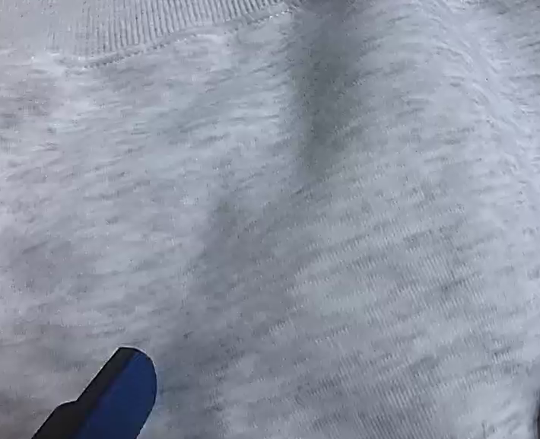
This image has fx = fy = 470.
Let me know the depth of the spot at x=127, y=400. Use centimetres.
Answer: 9.3 cm
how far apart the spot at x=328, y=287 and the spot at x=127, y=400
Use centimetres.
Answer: 5.0 cm
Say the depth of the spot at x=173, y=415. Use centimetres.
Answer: 10.1 cm
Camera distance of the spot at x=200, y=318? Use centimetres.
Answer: 10.8 cm
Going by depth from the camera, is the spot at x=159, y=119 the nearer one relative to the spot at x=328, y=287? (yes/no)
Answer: No
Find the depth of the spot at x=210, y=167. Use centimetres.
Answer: 12.4 cm
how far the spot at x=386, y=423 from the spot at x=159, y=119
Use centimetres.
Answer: 10.1 cm
